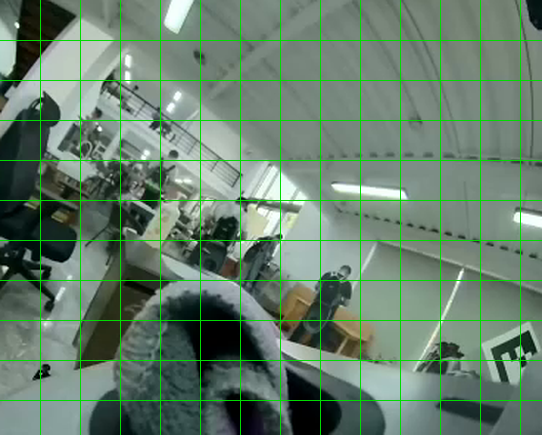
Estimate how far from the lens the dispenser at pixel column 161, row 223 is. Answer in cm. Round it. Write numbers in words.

One hundred two centimetres

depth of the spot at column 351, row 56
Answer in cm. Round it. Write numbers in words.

One hundred eighty-three centimetres

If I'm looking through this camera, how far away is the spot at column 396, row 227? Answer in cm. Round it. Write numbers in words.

Four hundred forty-seven centimetres

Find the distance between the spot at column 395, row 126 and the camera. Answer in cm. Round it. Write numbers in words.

Two hundred thirty-two centimetres

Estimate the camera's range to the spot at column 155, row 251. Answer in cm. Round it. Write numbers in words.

Ninety-nine centimetres

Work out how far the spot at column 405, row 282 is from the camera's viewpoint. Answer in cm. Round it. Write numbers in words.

Four hundred five centimetres

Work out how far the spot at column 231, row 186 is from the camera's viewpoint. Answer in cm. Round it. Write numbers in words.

Six hundred two centimetres

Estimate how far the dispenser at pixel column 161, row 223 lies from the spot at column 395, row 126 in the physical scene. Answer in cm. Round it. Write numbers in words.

Two hundred fifty-five centimetres

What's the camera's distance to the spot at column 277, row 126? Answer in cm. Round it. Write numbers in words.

Three hundred fifty-six centimetres

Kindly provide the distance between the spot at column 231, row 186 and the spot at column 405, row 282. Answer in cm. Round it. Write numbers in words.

Four hundred sixty-six centimetres

